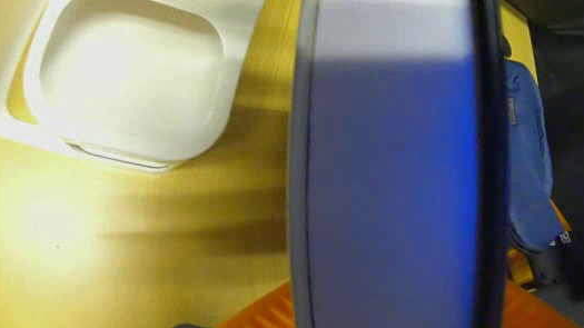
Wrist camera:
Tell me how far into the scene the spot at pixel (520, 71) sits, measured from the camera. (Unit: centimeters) 41.5 centimeters.
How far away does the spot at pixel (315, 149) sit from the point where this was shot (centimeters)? 7.2 centimeters.
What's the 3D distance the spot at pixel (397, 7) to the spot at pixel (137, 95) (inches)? 5.2 inches.
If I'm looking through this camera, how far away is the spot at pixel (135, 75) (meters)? 0.155 meters.
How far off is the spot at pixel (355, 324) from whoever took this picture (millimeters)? 70 millimeters.
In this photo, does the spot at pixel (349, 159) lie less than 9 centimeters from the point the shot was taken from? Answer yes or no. Yes.
